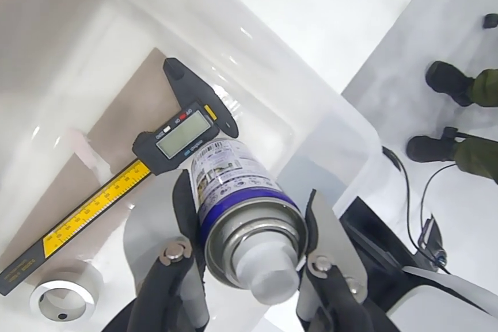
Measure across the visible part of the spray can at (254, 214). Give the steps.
Real span ≈ 4.2 cm
Edge pixels: (205, 256), (283, 190)
Span in the image = sqrt((283 - 205)^2 + (256 - 190)^2) = 102 px
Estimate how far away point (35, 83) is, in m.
0.18
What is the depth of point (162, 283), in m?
0.09
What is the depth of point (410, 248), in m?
0.83
